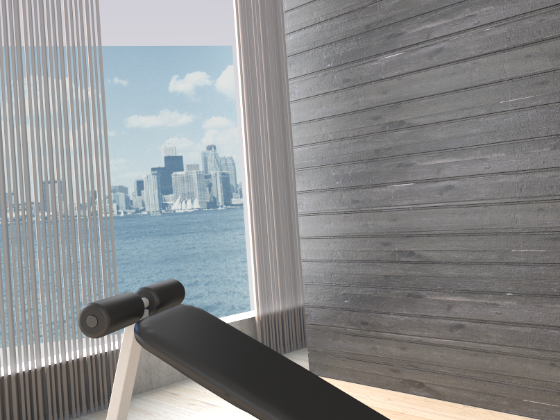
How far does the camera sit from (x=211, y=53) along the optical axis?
1288 inches

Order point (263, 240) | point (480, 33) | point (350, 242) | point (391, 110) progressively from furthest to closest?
point (263, 240), point (350, 242), point (391, 110), point (480, 33)

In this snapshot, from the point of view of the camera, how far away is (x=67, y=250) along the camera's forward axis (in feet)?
9.74

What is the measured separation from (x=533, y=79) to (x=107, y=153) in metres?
2.03

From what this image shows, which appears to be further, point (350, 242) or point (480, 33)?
point (350, 242)

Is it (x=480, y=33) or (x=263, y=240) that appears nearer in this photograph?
(x=480, y=33)

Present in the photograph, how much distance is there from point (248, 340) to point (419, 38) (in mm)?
1765

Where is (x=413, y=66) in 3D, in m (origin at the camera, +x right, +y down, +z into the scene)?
(0.62, -0.67, 2.84)

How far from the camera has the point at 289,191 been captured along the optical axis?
4041 millimetres

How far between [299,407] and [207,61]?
32.6 m

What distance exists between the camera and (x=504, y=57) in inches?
99.4

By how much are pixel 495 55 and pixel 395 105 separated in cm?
53

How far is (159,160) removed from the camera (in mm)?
31977

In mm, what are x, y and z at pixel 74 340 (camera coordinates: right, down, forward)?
(-985, 625, 2974)

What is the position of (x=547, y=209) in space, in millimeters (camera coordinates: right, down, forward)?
(1061, -3, 2439)

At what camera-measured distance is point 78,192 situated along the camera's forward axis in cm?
302

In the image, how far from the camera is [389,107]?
2.95 m

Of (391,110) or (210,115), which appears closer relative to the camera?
(391,110)

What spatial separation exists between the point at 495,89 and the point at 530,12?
330 millimetres

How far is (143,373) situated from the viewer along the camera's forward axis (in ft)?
10.9

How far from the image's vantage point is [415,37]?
2.82m

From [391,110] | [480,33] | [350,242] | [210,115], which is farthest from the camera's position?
[210,115]

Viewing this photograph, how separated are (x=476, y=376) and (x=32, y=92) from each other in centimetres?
3145
